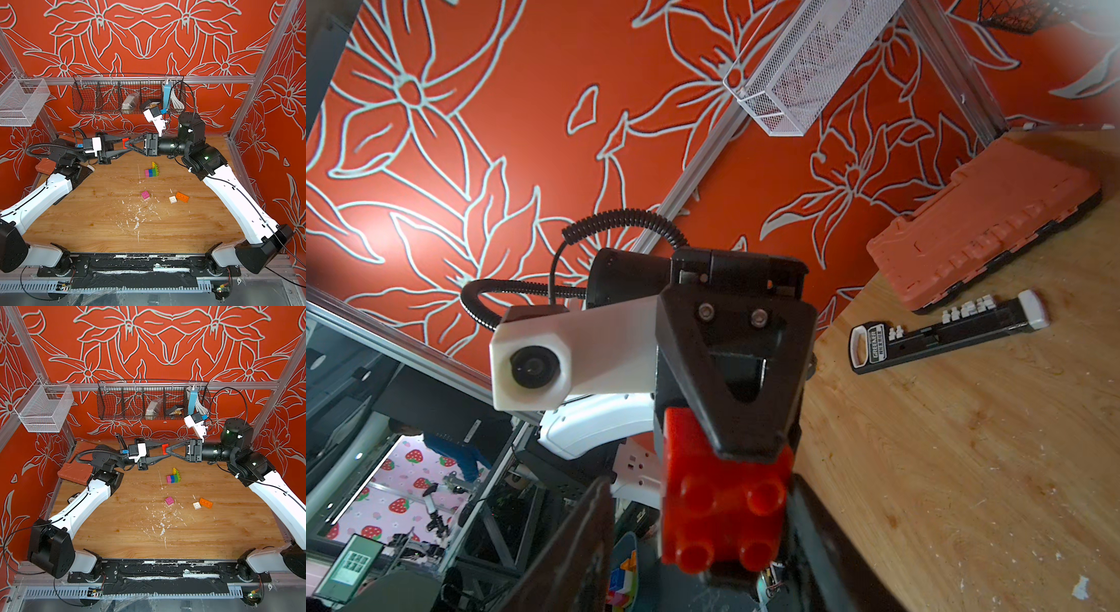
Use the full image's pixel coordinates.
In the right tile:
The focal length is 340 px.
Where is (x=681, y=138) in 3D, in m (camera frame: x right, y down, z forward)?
(-0.058, -0.278, 0.603)

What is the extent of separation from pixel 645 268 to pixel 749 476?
11.7 centimetres

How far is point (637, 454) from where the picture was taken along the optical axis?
45.5cm

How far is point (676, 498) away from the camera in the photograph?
0.085 m

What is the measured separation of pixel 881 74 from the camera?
646 millimetres

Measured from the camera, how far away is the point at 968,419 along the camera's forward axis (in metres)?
0.478

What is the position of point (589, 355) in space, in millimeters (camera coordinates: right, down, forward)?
(-60, 22, 162)

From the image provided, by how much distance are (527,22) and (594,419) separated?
1.782 ft

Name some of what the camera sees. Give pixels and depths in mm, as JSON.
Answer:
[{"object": "black bit holder", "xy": [944, 335], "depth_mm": 547}]

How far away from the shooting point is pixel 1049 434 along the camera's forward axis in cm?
41.1

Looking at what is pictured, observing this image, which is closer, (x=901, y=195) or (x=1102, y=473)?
(x=1102, y=473)

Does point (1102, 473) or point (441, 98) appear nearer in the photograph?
point (1102, 473)

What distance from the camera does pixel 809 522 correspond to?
0.247 feet

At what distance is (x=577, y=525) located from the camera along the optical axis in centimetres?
7.3

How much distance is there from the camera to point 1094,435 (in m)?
0.384

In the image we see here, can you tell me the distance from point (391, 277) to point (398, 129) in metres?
0.240

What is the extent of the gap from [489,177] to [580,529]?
0.645 meters

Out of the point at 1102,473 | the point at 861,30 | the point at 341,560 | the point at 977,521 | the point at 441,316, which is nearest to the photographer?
the point at 1102,473
